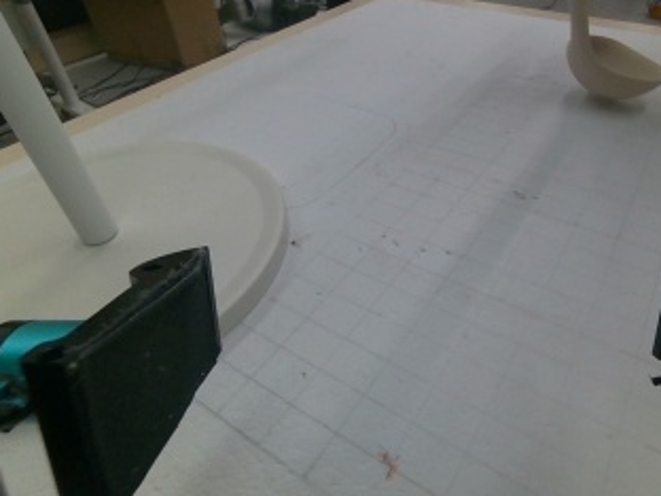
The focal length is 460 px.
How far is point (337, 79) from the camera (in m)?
0.464
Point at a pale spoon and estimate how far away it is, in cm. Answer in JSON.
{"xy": [619, 73], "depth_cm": 39.0}
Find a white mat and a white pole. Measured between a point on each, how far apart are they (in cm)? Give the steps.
White mat: pixel (492, 263), depth ≈ 25.5 cm
White pole: pixel (30, 124), depth ≈ 20.4 cm
Gap in the image plane ≈ 22.8 cm
Depth gap = 25.5 - 20.4 = 5.1 cm
Distance = √(gap in the image plane² + depth gap²) = √(22.8² + 5.1²) = 23.4 cm
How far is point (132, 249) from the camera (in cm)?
25.1
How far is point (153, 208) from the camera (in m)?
0.279
